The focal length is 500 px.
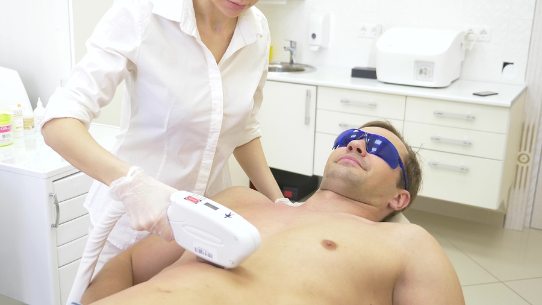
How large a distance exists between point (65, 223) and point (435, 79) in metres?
2.22

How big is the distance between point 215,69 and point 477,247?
2.54 metres

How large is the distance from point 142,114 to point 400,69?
2.16 metres

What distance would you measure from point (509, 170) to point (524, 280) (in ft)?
2.31

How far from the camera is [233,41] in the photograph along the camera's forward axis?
141 cm

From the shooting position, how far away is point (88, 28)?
8.64ft

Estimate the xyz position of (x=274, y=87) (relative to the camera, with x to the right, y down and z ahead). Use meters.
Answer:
(0.03, -0.45, 3.41)

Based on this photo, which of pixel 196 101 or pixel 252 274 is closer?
pixel 252 274

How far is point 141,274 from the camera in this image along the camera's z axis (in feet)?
4.33

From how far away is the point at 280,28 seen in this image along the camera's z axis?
405cm

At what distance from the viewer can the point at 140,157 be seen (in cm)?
140

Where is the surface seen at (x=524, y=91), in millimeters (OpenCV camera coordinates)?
(1624, -392, 3193)

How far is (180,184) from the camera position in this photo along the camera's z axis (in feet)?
4.71

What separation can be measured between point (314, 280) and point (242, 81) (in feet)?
2.02

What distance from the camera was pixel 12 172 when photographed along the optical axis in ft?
6.91

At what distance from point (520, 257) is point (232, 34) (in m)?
2.56

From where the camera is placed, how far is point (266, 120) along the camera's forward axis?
353 centimetres

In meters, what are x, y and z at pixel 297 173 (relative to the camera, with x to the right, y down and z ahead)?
(0.22, 0.18, 4.10)

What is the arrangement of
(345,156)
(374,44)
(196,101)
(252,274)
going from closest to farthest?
(252,274) < (196,101) < (345,156) < (374,44)

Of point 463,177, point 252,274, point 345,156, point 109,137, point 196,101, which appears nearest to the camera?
point 252,274

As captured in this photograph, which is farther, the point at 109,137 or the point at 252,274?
the point at 109,137

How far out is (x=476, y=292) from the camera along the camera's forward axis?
2709 millimetres
